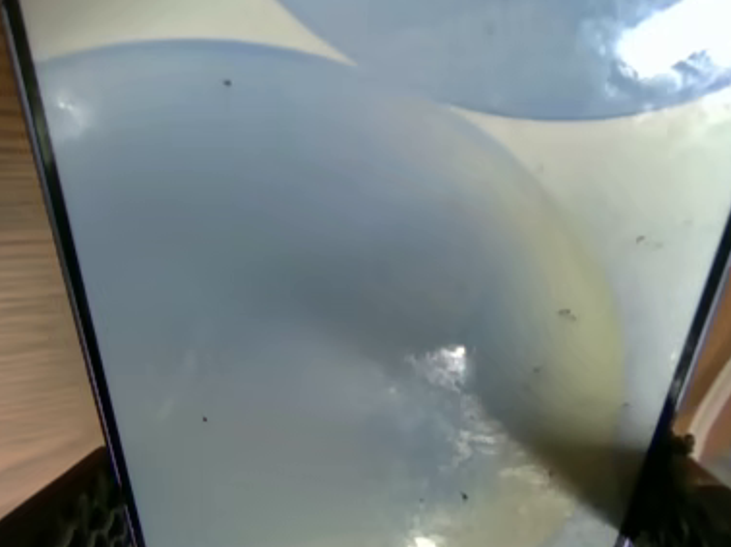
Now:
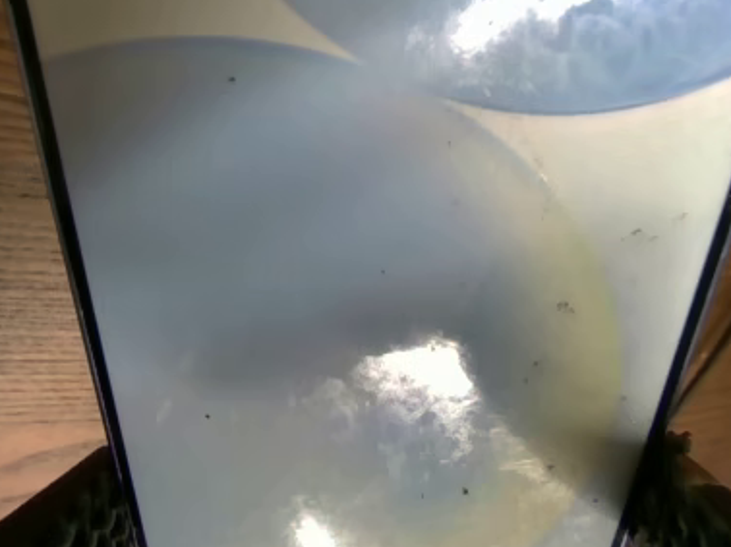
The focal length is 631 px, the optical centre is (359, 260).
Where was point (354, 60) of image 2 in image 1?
moved
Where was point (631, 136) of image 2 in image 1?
moved
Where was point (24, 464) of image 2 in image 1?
out of view
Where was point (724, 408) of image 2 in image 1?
hidden
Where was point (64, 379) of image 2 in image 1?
out of view
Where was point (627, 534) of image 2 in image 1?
on the gripper
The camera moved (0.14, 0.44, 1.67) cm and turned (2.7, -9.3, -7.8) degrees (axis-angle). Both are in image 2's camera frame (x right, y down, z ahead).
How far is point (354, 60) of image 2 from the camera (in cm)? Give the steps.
Match in image 1: it moved, so can't triangulate
Estimated depth ≈ 6.1 cm
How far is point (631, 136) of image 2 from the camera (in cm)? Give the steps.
Match in image 1: it moved, so can't triangulate
Estimated depth ≈ 6.6 cm
